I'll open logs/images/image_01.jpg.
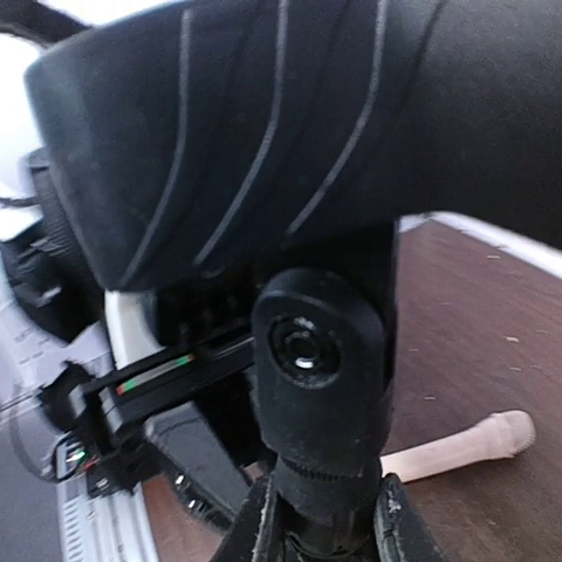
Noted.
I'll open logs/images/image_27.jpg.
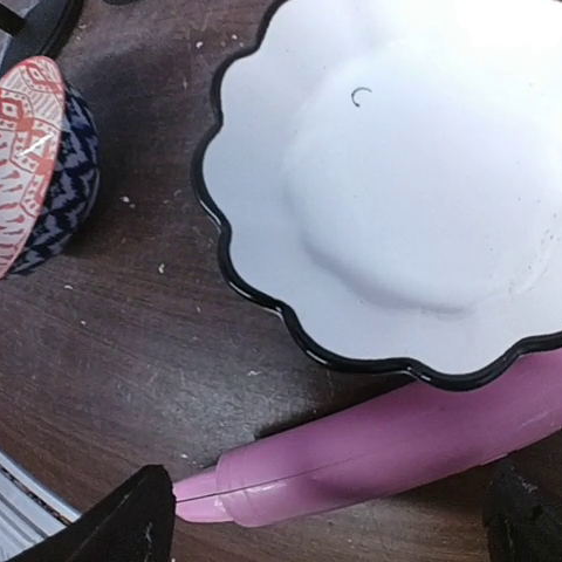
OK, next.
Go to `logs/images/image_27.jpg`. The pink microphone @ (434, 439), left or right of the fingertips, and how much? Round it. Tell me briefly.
1 in to the right, roughly.

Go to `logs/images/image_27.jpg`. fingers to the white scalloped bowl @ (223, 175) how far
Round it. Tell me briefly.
About 4 in.

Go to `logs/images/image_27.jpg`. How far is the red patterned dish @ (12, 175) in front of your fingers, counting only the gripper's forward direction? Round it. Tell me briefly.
Around 5 in to go.

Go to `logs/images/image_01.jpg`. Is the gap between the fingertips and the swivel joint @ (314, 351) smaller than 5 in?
Yep.

